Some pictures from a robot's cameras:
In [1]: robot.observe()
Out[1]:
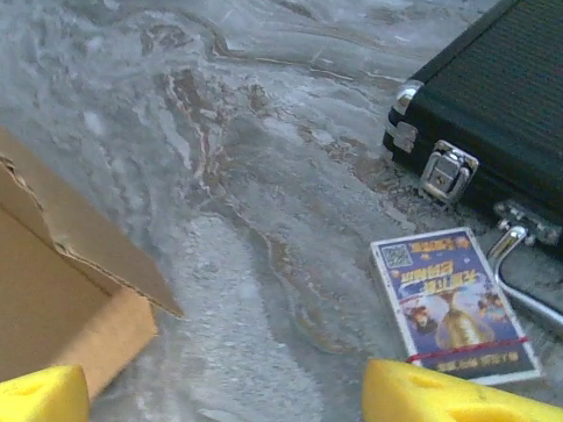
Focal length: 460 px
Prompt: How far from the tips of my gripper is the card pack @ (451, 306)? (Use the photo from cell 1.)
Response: 19.3 centimetres from the fingertips.

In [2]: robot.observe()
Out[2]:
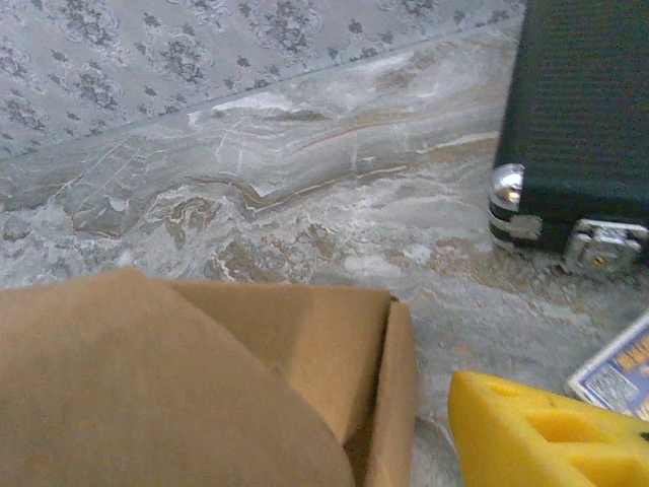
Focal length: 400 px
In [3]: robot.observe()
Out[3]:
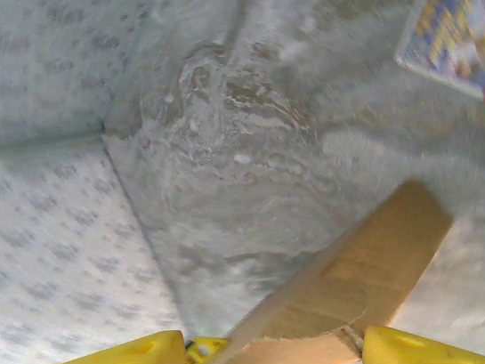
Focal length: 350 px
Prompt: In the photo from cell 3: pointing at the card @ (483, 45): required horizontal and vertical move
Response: That's 13.6 centimetres to the right and 7.5 centimetres up.

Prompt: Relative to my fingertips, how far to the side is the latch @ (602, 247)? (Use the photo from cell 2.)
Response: Around 12.4 centimetres to the right.

